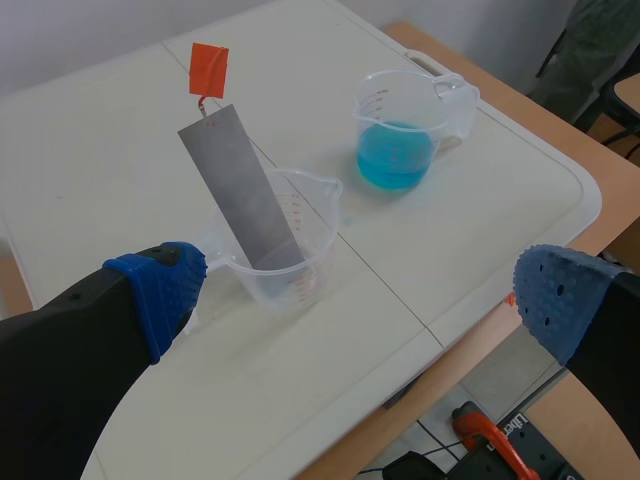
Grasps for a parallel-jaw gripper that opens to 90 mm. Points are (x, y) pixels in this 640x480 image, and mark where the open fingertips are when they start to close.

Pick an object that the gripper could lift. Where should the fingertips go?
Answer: [[159, 108], [268, 91]]

